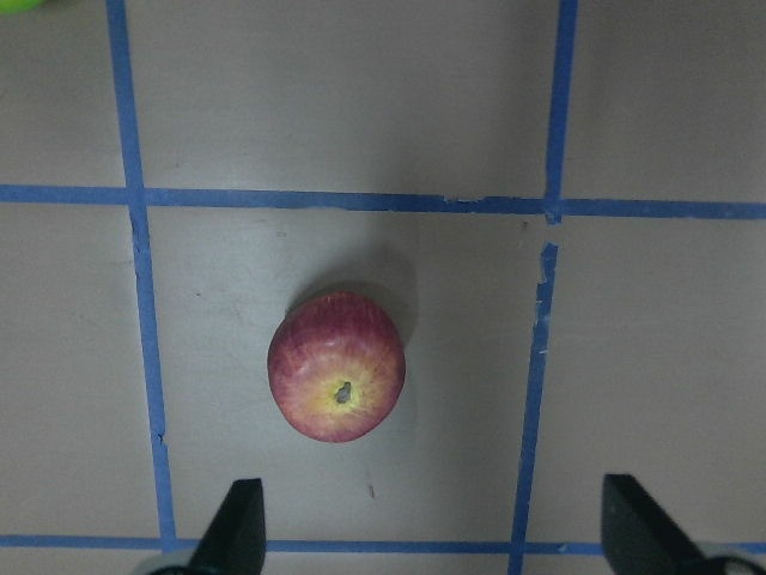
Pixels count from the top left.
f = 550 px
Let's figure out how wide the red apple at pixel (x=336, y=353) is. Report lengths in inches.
Approximately 2.8 in.
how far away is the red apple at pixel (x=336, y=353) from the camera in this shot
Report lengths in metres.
Its depth is about 0.278 m.
